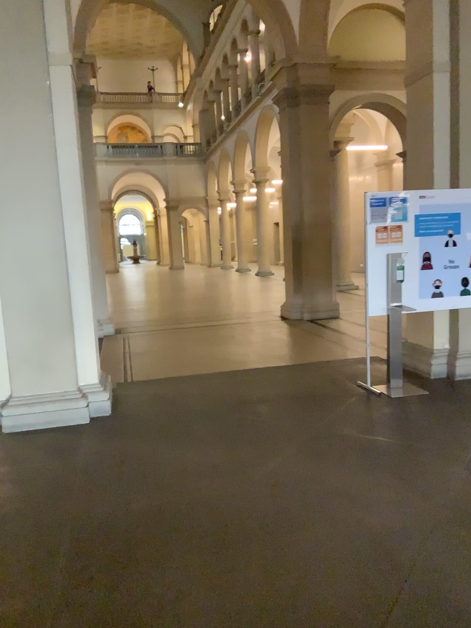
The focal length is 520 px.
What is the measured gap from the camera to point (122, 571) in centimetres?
246

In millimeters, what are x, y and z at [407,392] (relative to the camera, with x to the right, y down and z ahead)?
(1608, 795, 4863)

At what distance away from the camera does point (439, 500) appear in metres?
2.95

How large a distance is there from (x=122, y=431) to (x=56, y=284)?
4.58 feet

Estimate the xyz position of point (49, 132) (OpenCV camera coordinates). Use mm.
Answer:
(-1566, -1475, 4414)

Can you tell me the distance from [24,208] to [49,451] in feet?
6.63

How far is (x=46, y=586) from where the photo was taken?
2371 mm

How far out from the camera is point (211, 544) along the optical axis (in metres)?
2.65

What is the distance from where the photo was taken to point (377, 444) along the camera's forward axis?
378 centimetres

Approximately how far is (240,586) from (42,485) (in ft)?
5.44

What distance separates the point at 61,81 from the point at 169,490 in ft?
11.2

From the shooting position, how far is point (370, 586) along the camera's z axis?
2277 millimetres

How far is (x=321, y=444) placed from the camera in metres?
3.84

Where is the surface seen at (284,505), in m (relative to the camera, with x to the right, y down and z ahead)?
(0.29, 1.14, 2.99)

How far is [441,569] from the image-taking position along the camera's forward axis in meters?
2.37

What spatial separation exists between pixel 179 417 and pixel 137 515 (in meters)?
1.67

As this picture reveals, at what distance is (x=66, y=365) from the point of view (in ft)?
15.3

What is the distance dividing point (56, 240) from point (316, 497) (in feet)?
9.84
